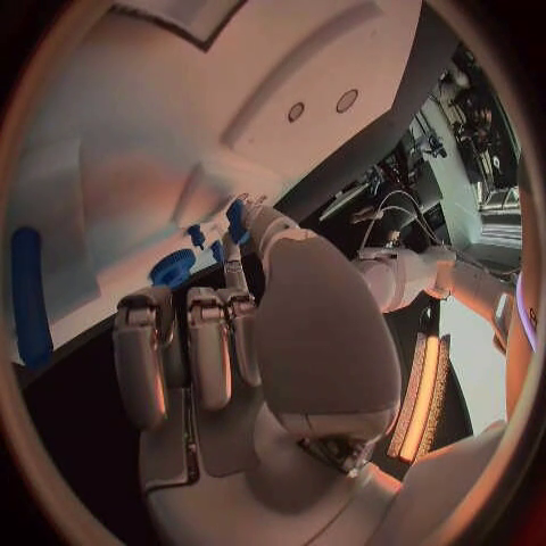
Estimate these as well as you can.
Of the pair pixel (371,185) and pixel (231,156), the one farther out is pixel (371,185).
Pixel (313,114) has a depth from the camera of 8 centimetres.
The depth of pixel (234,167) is 10 centimetres.
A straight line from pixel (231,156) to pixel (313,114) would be 6 centimetres long.
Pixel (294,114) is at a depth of 8 centimetres.
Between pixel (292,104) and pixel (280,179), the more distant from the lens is pixel (280,179).
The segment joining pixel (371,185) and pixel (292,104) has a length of 147 centimetres.
